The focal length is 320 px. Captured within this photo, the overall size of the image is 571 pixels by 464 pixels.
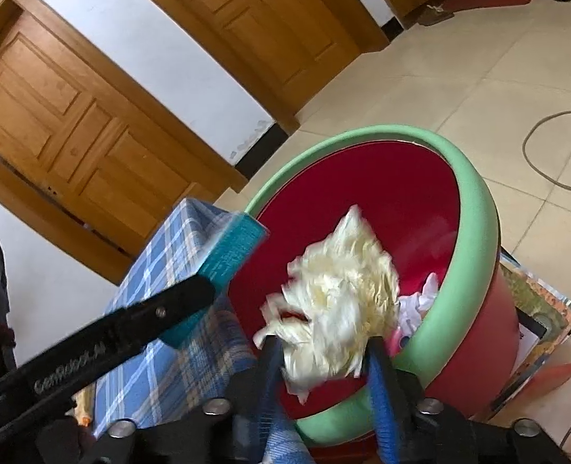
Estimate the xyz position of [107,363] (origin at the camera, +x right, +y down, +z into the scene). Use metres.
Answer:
(-0.067, 0.046, 0.100)

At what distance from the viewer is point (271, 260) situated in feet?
1.090

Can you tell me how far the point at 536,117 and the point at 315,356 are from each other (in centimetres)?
107.6

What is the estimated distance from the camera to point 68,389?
86mm

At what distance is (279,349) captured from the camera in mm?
110

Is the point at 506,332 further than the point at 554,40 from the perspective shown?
No

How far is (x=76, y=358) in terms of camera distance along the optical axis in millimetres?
92

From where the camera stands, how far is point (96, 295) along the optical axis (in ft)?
5.690

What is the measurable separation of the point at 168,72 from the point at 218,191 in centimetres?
82.9

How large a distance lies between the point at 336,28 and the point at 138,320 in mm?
2332

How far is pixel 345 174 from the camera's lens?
0.979ft

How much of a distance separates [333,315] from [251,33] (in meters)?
2.073

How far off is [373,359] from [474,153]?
0.974m

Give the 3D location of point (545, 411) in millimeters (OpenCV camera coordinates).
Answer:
(451, 310, 366)

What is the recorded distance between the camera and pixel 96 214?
1.839 meters

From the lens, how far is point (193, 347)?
219mm

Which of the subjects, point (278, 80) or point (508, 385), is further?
point (278, 80)

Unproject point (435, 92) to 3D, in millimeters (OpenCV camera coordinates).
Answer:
(613, -613, 1184)

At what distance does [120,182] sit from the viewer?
1817 mm

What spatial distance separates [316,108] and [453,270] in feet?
6.286

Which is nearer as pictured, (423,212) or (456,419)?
(456,419)

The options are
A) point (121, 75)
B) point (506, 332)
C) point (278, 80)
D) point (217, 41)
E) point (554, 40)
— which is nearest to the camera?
point (506, 332)

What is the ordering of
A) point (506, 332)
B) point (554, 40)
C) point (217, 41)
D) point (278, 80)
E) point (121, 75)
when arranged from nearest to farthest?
point (506, 332) < point (554, 40) < point (121, 75) < point (217, 41) < point (278, 80)
